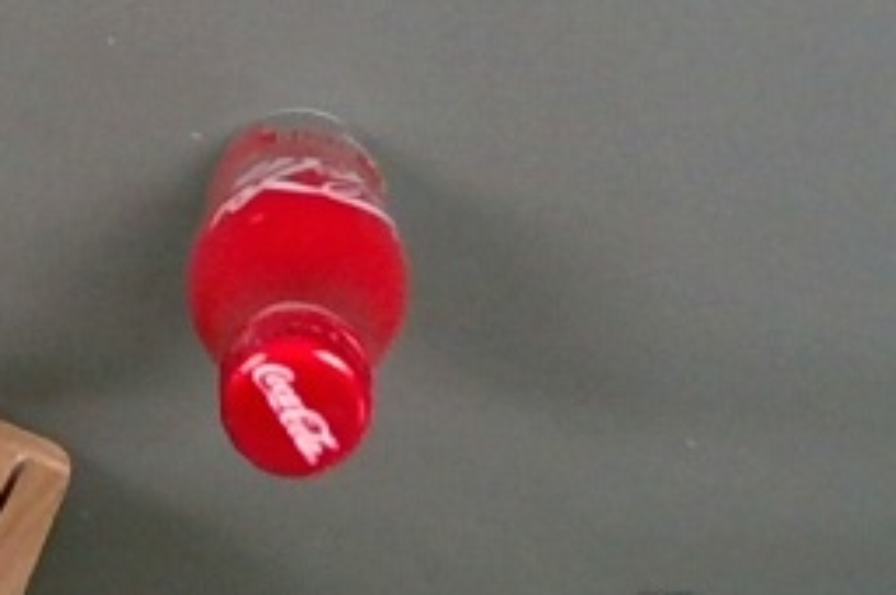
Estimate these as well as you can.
- width (the red cap): 2.7 centimeters.
- camera range to the red cap: 24.4 centimeters.
- line length the bottle at (295, 264) to the red cap at (295, 376): 5.1 centimeters.
